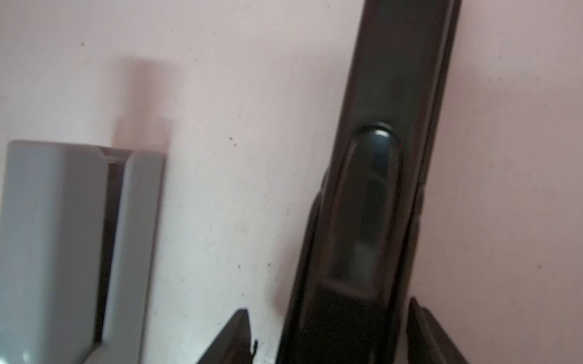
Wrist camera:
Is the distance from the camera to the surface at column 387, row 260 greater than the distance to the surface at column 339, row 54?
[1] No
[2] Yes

1

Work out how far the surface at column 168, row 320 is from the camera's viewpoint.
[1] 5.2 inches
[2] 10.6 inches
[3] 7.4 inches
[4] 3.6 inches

1

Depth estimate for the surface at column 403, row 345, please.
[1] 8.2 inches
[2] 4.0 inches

2

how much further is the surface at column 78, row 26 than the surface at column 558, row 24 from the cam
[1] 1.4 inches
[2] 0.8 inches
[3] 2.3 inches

3

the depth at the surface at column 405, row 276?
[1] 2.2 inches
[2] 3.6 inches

2

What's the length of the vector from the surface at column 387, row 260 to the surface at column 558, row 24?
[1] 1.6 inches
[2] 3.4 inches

2

